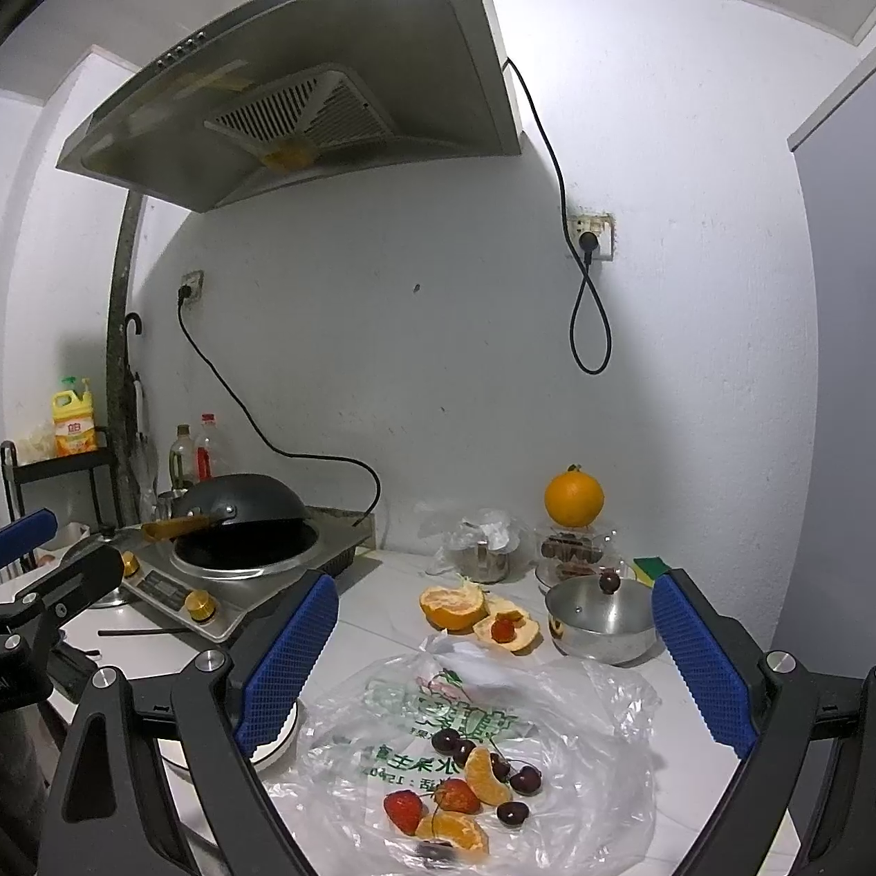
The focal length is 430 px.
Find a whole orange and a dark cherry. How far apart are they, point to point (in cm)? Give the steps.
Whole orange: at (575, 497), depth ≈ 63.9 cm
Dark cherry: at (514, 812), depth ≈ 25.3 cm
Difference in the image plane ≈ 24.8 cm
Depth difference = 63.9 − 25.3 = 38.6 cm
Straight-line distance = √(difference in the image plane² + depth difference²) = √(24.8² + 38.6²) = 45.9 cm
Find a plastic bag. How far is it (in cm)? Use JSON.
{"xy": [575, 719], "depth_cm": 31.9}
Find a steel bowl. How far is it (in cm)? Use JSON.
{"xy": [579, 622], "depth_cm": 52.2}
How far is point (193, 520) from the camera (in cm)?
49.1
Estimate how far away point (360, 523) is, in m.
0.79
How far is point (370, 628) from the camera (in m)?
0.57
